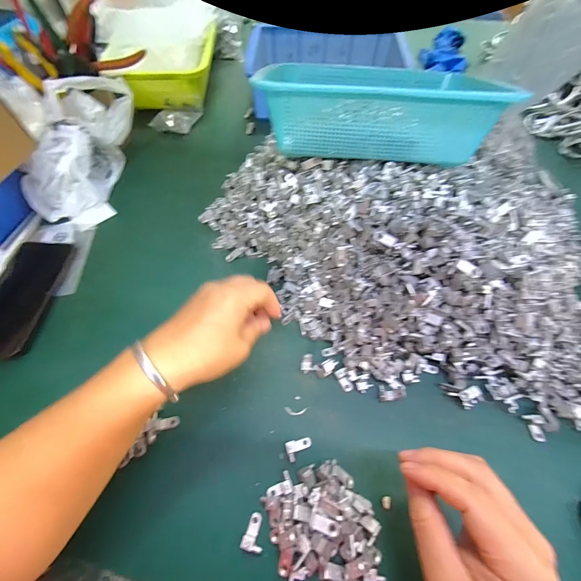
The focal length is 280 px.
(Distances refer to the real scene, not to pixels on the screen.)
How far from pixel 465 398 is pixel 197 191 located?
1.572ft

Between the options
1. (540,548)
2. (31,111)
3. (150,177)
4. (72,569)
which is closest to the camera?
(540,548)

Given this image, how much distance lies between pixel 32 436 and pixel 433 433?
0.333 meters

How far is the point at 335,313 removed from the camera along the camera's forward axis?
1.038 ft

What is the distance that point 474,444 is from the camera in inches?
11.04

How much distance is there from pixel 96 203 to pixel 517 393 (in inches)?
23.55

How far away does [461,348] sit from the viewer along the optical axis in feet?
0.948

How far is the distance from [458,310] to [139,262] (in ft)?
1.309

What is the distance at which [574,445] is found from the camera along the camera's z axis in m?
0.269

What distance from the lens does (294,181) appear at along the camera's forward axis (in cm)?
34.6

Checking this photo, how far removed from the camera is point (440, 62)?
2.040 ft

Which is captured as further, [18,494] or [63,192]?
[63,192]

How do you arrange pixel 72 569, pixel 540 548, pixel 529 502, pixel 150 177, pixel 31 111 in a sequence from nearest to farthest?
pixel 540 548 < pixel 72 569 < pixel 529 502 < pixel 31 111 < pixel 150 177

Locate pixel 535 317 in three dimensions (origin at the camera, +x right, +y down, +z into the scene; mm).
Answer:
(264, 29, 298)

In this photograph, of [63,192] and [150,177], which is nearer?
[63,192]

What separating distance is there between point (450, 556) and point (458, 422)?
0.145m

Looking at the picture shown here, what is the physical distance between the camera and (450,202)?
29.8 centimetres

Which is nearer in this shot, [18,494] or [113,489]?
[18,494]

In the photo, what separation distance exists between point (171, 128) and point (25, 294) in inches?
14.58

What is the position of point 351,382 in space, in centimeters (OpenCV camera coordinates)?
(6.6, 10.0, 30.0)

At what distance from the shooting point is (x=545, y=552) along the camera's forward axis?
0.504 feet

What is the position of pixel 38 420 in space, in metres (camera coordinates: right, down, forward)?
(-0.170, 0.088, 0.187)
